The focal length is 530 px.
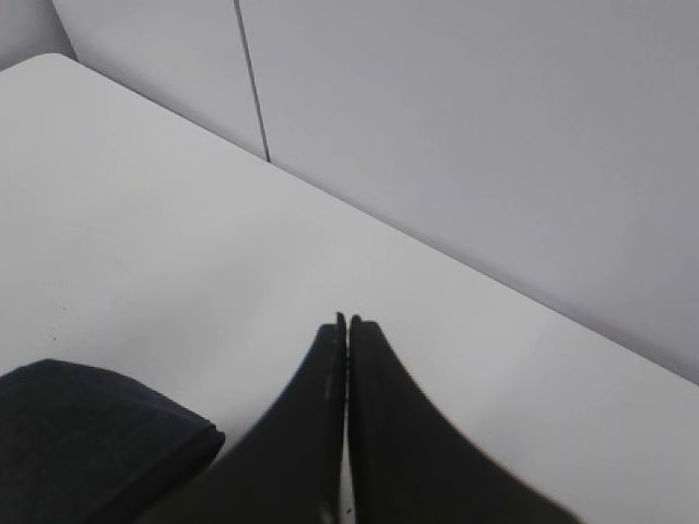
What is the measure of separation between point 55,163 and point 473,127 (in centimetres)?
40.5

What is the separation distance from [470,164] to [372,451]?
290mm

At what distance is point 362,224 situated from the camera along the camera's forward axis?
1.400 feet

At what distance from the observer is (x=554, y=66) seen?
0.27 metres

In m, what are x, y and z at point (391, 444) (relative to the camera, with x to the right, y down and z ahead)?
(0.005, 0.027, 0.072)

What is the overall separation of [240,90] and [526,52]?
0.27m

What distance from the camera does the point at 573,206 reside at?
30.9 centimetres

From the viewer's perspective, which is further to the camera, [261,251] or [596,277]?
[261,251]

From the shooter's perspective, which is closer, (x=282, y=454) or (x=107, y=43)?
(x=282, y=454)

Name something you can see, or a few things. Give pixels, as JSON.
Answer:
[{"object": "bag", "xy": [86, 437]}]

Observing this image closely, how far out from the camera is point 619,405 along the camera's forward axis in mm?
311

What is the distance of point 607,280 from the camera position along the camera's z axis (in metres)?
0.33

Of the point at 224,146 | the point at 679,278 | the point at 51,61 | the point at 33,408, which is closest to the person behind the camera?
the point at 33,408

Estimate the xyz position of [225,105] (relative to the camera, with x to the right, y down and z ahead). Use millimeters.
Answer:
(-118, -128, 502)

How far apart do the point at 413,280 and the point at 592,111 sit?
0.547 feet

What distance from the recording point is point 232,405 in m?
0.33

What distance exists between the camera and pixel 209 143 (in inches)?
20.39

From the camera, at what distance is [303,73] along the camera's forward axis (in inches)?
15.63
